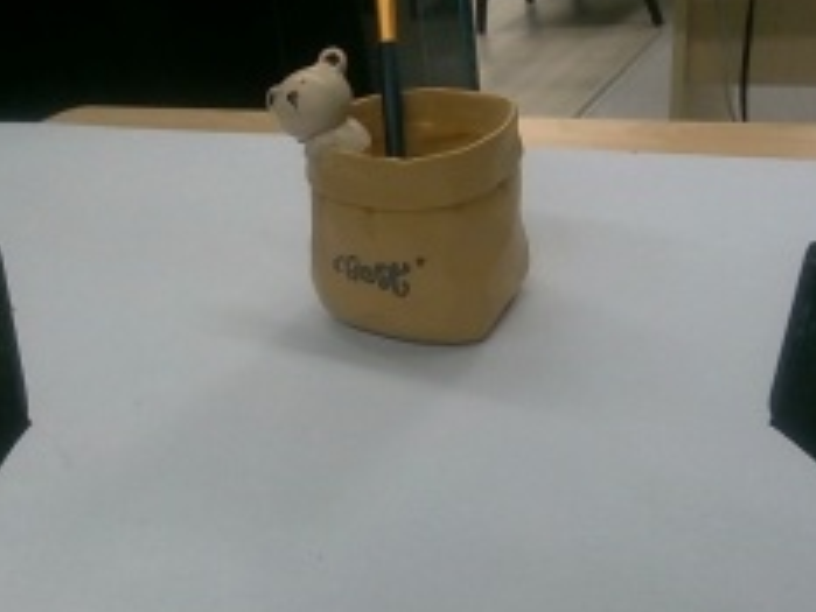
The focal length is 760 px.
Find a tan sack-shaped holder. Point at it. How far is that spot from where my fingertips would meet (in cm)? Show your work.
Where the fingertips would meet: at (402, 334), depth ≈ 11.2 cm
Tan sack-shaped holder: at (418, 236), depth ≈ 26.1 cm
Forward = object depth - fingertip depth = 26.1 - 11.2 = 14.9 cm
Right of the fingertips ≈ 1.7 cm
Down from the fingertips ≈ -2.5 cm
Distance = √(forward² + right² + down²) = √(14.9² + 1.7² + (-2.5)²) = 15.2 cm
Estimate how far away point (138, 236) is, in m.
0.428
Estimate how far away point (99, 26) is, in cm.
160.1
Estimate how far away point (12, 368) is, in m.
0.089
